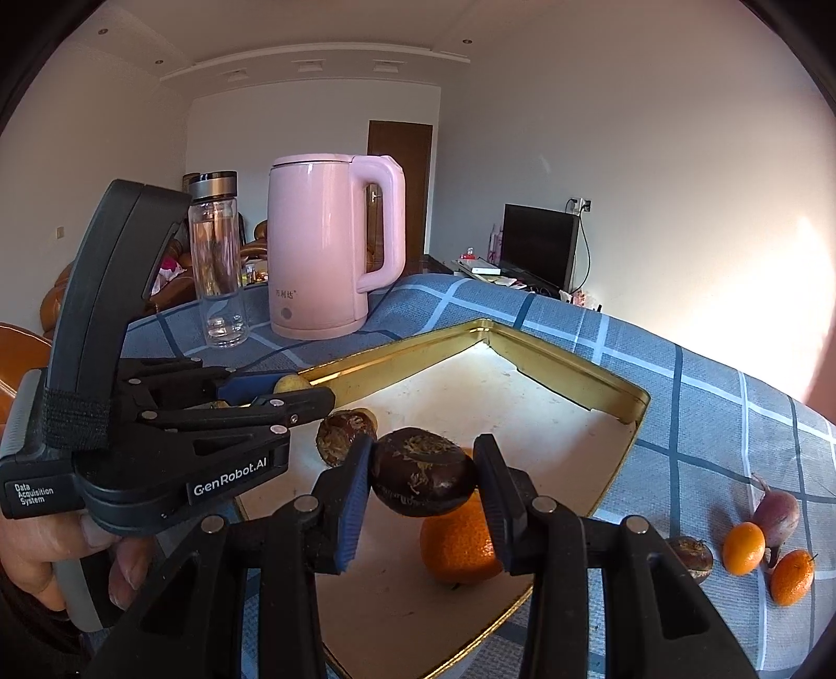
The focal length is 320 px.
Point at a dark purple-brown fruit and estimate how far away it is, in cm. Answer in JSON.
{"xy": [422, 475], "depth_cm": 10.1}
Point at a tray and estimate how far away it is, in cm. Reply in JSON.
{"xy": [474, 378], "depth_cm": 31.2}
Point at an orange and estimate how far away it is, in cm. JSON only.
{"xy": [457, 548], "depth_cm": 12.1}
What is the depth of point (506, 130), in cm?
215.0
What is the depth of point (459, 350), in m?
0.337
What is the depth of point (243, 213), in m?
3.421
